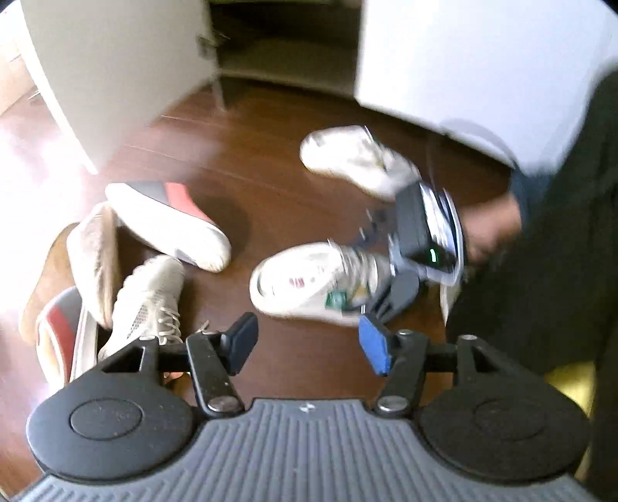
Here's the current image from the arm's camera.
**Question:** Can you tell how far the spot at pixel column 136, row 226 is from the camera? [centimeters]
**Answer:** 42.3

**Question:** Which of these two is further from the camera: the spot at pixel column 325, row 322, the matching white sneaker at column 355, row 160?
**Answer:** matching white sneaker at column 355, row 160

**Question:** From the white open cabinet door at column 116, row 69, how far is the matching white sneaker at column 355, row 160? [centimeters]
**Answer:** 50.3

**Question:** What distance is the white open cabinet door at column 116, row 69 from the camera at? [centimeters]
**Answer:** 35.7

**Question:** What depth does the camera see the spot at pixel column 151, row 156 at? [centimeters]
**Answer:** 62.5

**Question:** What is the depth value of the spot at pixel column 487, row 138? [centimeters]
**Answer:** 44.7

